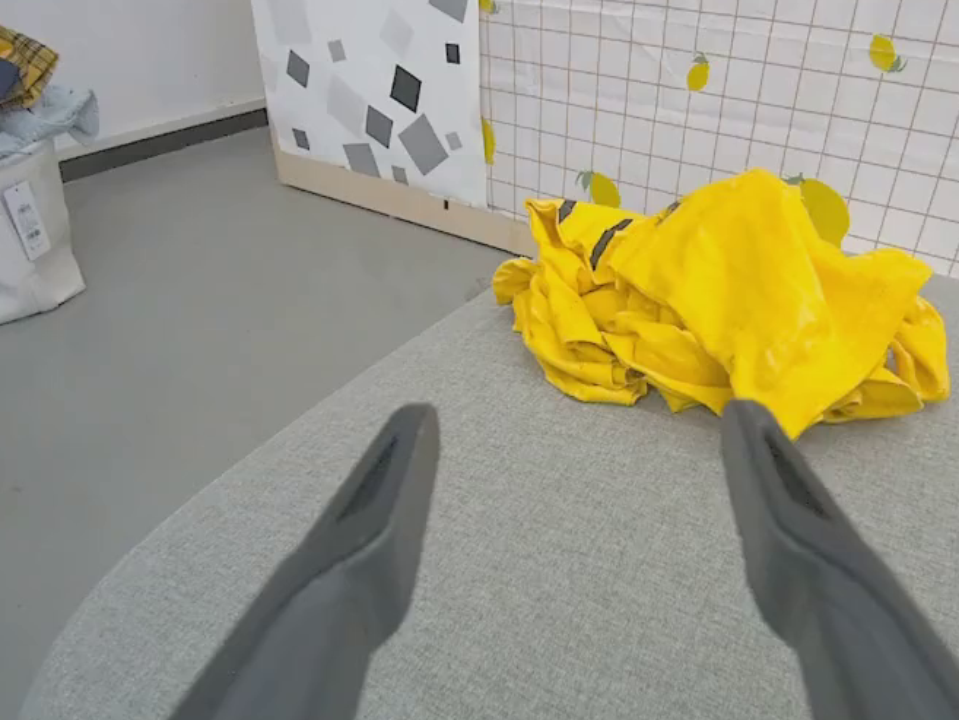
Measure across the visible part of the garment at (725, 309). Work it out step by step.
Real size ≈ 18.4 cm
Edge pixels: (525, 337), (921, 283)
Apparent size = √((921 − 525)² + (337 − 283)²) = 400 px
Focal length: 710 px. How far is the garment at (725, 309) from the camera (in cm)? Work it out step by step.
Distance = focal length × real size / apparent size = 710 × 18.4 / 400 = 32.7 cm
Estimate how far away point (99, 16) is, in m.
1.504
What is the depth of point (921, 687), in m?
0.061
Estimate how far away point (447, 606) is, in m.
0.255
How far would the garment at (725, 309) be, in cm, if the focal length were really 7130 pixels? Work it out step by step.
Distance = focal length × real size / apparent size = 7130 × 18.4 / 400 = 328.0 cm
